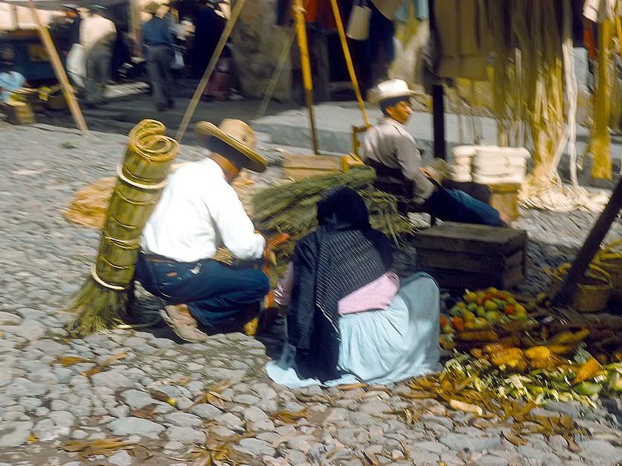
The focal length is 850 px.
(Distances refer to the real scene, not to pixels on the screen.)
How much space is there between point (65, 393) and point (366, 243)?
181 cm

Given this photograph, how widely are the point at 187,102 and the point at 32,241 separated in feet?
25.5

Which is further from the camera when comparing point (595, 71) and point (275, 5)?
point (275, 5)

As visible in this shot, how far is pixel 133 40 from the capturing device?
18.3 m

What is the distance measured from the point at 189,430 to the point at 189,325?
111 centimetres

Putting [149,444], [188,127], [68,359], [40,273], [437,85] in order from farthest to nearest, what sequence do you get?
1. [188,127]
2. [437,85]
3. [40,273]
4. [68,359]
5. [149,444]

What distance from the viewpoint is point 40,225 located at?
754 cm

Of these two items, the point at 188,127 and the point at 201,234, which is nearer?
the point at 201,234

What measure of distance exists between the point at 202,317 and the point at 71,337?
0.80 metres

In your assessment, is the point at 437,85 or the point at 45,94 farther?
the point at 45,94

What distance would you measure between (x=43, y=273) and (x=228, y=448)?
2.83m

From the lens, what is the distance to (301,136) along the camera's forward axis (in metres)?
11.5

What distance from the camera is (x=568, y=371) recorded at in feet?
15.3

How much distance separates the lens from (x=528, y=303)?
585 cm

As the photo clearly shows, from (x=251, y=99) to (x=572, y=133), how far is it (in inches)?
293

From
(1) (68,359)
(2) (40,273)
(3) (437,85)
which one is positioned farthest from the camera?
(3) (437,85)

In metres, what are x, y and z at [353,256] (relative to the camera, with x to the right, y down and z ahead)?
(0.24, 0.13, 4.68)

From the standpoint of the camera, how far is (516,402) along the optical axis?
4.50 meters

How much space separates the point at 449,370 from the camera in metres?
4.86

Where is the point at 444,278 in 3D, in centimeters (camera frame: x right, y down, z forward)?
(100, 34, 636)

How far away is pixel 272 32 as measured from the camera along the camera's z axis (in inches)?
527

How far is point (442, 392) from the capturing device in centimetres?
461

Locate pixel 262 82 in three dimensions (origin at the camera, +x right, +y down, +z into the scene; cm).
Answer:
(-80, -248, 1391)
